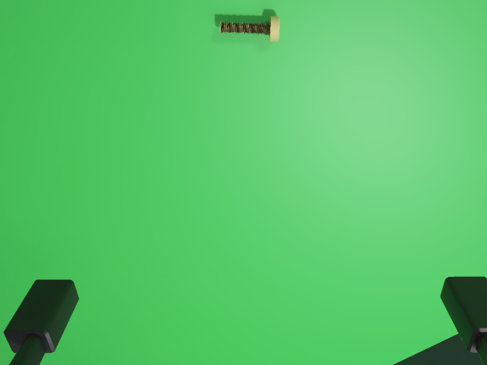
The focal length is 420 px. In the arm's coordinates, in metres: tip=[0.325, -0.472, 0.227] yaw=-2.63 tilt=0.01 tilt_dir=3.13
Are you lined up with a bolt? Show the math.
Bolt: pixel (253, 28)
Going straight down, the gripper lands at: (250, 53)
Offset right in the picture ~ 0.002 m
Offset up in the picture ~ 0.018 m
Picture right, in the arm's axes = (cos(yaw), sin(yaw)) = (cos(-2.63), sin(-2.63)) = (-0.872, -0.490)
Picture up, in the arm's axes = (-sin(yaw), cos(yaw)) = (0.490, -0.872)
Move = offset right * picture right + offset up * picture up = 0.002 * (-0.872, -0.490) + 0.018 * (0.490, -0.872) = (0.007, -0.017) m
New position = tip + move = (0.325, -0.472) + (0.007, -0.017) = (0.332, -0.489) m
Distance to move = sqrt(0.007**2 + (-0.017)**2) = 0.018 m
Lined up (within 0.02 m)? 0.018 < 0.02, so yes
